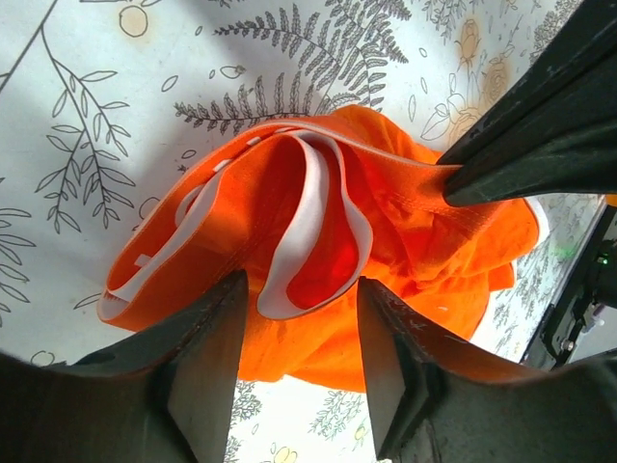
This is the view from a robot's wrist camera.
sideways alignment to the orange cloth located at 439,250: right by 4.9cm
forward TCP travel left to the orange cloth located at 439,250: 1.0cm
